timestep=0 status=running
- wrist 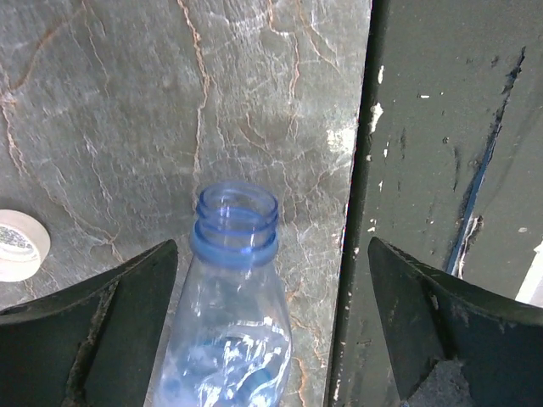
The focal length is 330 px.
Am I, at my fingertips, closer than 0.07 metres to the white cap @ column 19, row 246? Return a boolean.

false

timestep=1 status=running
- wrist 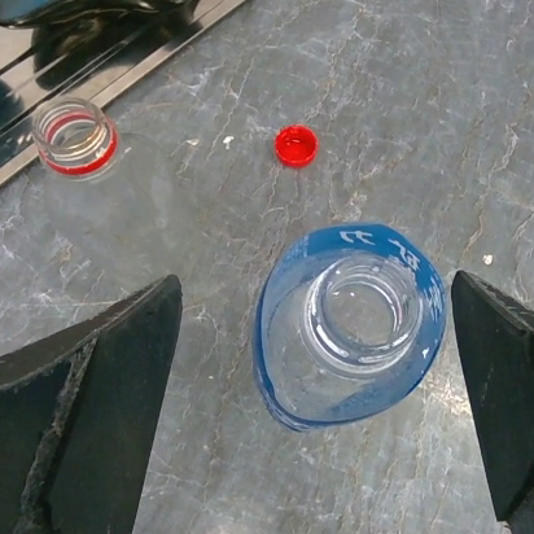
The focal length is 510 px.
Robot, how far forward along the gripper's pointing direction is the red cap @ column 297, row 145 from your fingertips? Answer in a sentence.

Along where the gripper points, the separation between its tips and the red cap @ column 297, row 145 is 0.199 metres.

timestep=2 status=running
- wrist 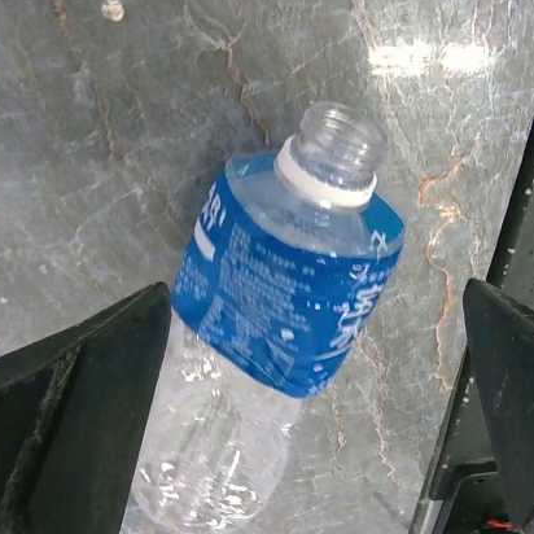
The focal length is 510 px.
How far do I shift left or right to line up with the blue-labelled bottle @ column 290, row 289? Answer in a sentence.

For the fingers to line up with the blue-labelled bottle @ column 290, row 289, the hand should shift 0.008 metres to the left.

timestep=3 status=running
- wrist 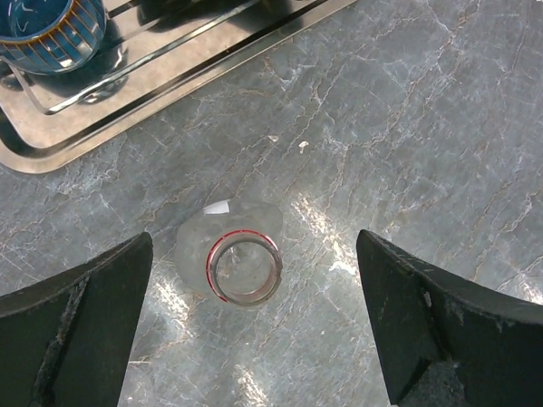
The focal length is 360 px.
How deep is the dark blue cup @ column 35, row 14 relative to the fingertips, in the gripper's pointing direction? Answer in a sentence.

The axial distance from the jaws to the dark blue cup @ column 35, row 14 is 0.170 metres.

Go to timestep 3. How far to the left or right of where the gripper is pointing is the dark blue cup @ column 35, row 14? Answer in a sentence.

The left-right offset of the dark blue cup @ column 35, row 14 with respect to the end effector is 0.151 metres to the left.

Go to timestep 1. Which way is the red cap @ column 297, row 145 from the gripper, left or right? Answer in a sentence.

To center on the red cap @ column 297, row 145, the arm must translate left.

